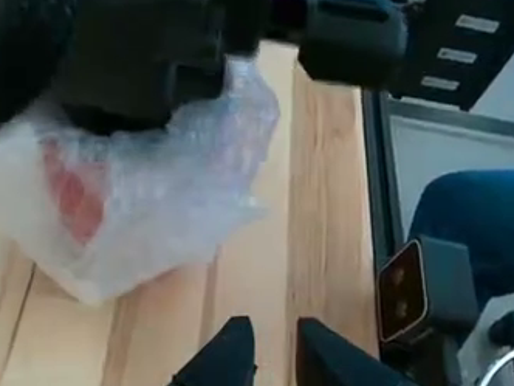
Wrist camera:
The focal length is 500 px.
Input: From the jaws, how far left or right is the bubble wrap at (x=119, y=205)? Use a full sentence.
Output: Laterally, the bubble wrap lies away from the gripper tips by 0.052 m left.
Input: Depth reading at the bubble wrap? Use a full sentence.
Output: In camera coordinates, the bubble wrap has a depth of 0.188 m.
